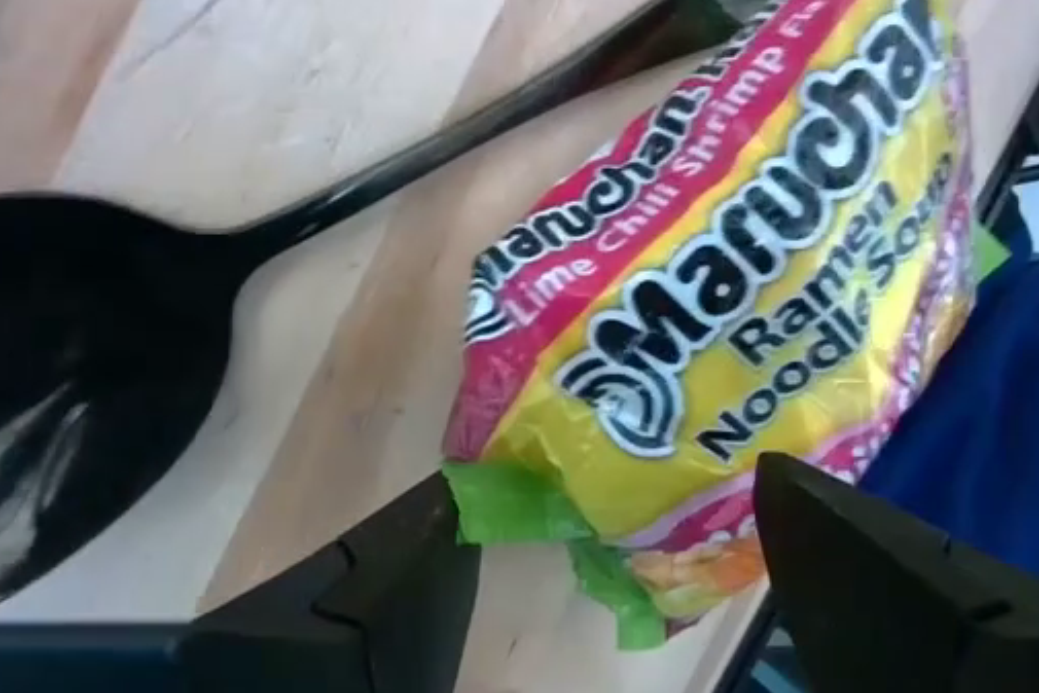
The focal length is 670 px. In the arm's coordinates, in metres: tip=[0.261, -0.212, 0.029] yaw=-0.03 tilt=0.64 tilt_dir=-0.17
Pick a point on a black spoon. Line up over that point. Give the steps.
Black spoon: pixel (42, 379)
Where the gripper would land: (625, 479)
Error right in the picture ≈ -0.071 m
Error up in the picture ≈ 0.028 m
Picture right, in the arm's axes = (cos(yaw), sin(yaw)) = (cos(-0.03), sin(-0.03)) = (1.000, -0.030)
Picture up, in the arm's axes = (-sin(yaw), cos(yaw)) = (0.030, 1.000)
Move = error right × picture right + error up × picture up = -0.071 × (1.000, -0.030) + 0.028 × (0.030, 1.000) = (-0.070, 0.030) m
Target = tip + move = (0.261, -0.212) + (-0.070, 0.030) = (0.191, -0.182) m
Length of the move = √((-0.070)² + 0.030²) = 0.076 m
Lined up before moving (within 0.02 m)? 0.076 ≥ 0.02, so no
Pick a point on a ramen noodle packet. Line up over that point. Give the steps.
Ramen noodle packet: pixel (743, 340)
Where the gripper would land: (625, 479)
Error right in the picture ≈ 0.014 m
Error up in the picture ≈ 0.024 m
Picture right, in the arm's axes = (cos(yaw), sin(yaw)) = (cos(-0.03), sin(-0.03)) = (1.000, -0.030)
Picture up, in the arm's axes = (-sin(yaw), cos(yaw)) = (0.030, 1.000)
Move = error right × picture right + error up × picture up = 0.014 × (1.000, -0.030) + 0.024 × (0.030, 1.000) = (0.015, 0.024) m
Target = tip + move = (0.261, -0.212) + (0.015, 0.024) = (0.276, -0.188) m
Length of the move = √(0.015² + 0.024²) = 0.028 m
Lined up before moving (within 0.02 m)? 0.028 ≥ 0.02, so no
